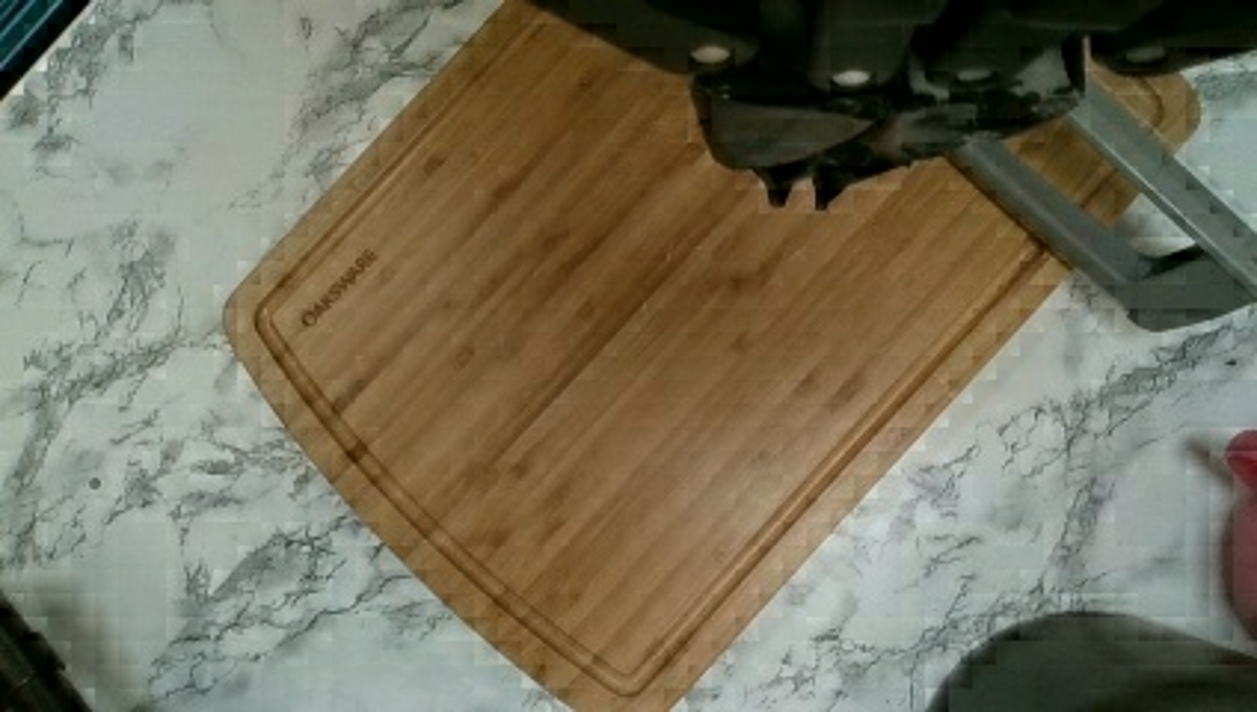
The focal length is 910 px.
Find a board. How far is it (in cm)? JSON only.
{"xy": [594, 387], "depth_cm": 43.8}
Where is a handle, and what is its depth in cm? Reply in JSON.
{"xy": [1107, 191], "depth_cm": 41.8}
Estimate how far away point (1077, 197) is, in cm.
42.0
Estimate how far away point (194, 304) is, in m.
0.49
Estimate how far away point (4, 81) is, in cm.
52.6
